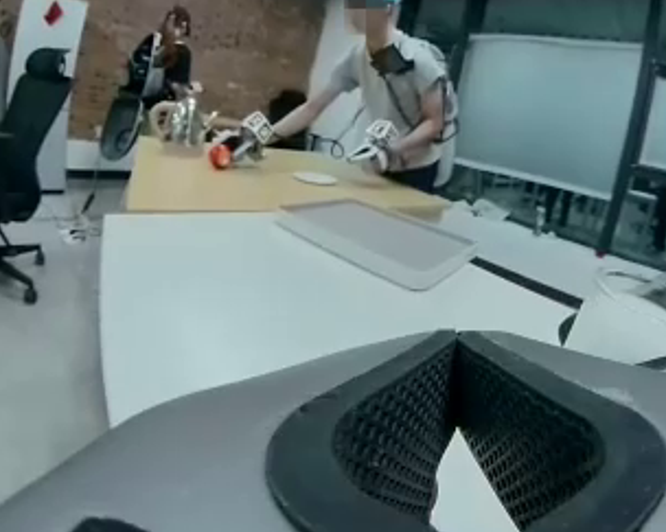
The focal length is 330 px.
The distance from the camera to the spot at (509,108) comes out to 225.9 cm.
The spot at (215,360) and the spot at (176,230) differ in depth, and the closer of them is the spot at (215,360).
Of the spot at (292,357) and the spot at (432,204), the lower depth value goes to the spot at (292,357).
